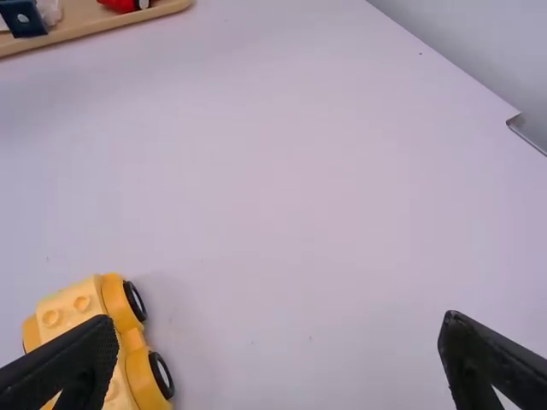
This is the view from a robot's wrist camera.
Prompt: Compared with the surface at (347, 65), is the surface at (287, 185) farther from the camera? Return a boolean.
Response: False

Prompt: closer one? the surface at (279, 342) / the surface at (126, 139)
Response: The surface at (279, 342)

Prompt: Using depth, how far is the surface at (120, 248) from the surface at (443, 269)?
Response: 0.233 meters

Prompt: Where along the depth axis is the surface at (443, 269), counting from the camera?
Response: 0.241 meters

Prompt: Estimate the distance between the camera and the surface at (120, 248).
Response: 0.241 meters

Prompt: From this vantage point, how far off is the surface at (202, 267)?
Response: 0.235 meters

